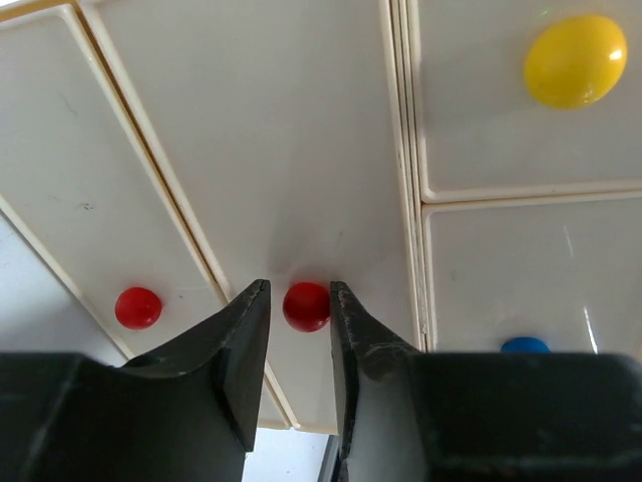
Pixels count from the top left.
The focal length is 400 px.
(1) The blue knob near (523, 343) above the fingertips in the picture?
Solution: No.
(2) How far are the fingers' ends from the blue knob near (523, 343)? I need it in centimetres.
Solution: Looks like 9.0 centimetres.
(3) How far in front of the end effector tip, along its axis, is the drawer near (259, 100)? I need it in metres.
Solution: 0.019 metres along the approach axis.
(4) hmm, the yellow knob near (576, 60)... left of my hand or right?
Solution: Looks like right.
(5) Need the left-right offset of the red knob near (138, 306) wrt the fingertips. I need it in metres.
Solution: From here, 0.070 metres left.
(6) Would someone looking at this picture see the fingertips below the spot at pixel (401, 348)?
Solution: No.
